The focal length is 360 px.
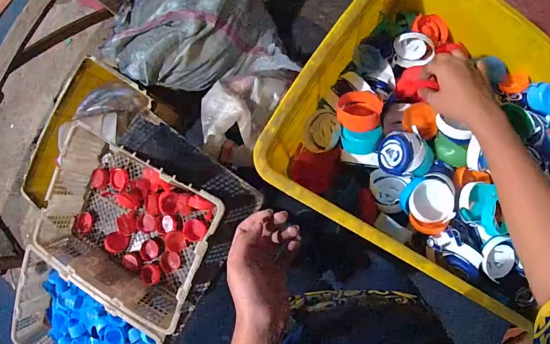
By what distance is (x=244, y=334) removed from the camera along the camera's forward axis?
0.359 meters

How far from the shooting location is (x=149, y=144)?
94.8 centimetres

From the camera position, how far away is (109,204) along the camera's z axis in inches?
36.96

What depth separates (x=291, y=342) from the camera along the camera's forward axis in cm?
39.0

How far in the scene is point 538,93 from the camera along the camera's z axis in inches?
18.81

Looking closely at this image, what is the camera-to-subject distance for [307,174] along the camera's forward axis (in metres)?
0.595

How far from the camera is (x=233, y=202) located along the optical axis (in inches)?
36.85

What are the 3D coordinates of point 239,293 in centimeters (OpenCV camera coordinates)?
(-4.1, 12.8, 36.6)

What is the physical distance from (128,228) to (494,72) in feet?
3.110

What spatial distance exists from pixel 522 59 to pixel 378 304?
0.503 meters

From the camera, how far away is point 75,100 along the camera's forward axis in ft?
4.128

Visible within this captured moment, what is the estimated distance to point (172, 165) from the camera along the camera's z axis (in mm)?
941

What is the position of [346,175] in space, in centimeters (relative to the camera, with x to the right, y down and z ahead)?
(11.5, 0.6, 57.1)

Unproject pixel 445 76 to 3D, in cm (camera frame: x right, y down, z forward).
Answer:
(22.1, -13.7, 43.2)
